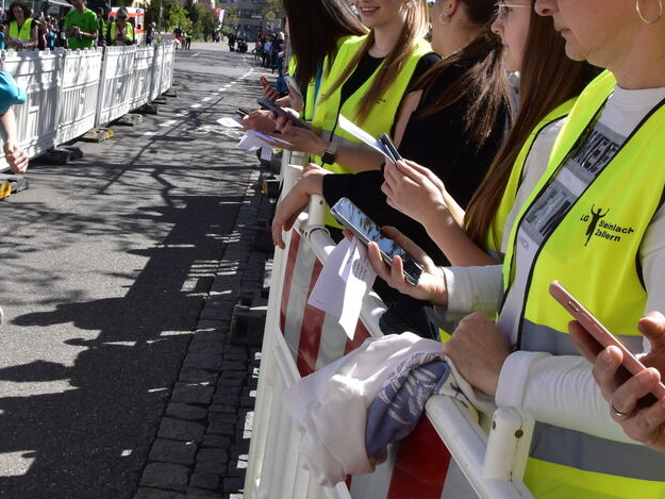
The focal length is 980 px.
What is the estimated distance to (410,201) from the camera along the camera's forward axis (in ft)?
8.62

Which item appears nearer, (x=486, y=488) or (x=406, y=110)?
(x=486, y=488)

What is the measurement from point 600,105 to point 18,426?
11.6ft

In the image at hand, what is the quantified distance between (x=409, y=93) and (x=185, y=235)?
19.9 feet

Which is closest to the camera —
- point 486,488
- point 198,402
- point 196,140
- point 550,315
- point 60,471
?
point 486,488

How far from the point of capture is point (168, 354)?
586 cm

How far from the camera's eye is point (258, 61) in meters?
73.9

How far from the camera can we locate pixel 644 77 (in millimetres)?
1836

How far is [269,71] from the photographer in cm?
5120

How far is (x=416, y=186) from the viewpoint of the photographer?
2604mm

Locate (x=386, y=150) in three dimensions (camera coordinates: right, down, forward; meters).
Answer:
(0.14, -0.26, 2.54)

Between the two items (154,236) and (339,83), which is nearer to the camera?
(339,83)

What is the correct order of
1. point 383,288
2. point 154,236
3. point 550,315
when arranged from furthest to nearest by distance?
1. point 154,236
2. point 383,288
3. point 550,315

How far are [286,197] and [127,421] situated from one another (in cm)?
160

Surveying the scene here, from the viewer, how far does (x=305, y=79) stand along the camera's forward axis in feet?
17.6

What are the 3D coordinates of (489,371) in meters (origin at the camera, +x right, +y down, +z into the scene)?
(0.27, 0.21, 1.74)

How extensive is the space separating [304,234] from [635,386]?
1.93 m

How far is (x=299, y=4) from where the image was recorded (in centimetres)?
515

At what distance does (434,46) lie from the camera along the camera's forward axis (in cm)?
400

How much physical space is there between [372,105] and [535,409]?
2493 mm

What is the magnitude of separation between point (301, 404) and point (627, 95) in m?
0.88

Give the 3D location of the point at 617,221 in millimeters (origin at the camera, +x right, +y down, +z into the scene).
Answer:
(464, -47, 1653)

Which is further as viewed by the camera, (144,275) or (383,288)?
(144,275)
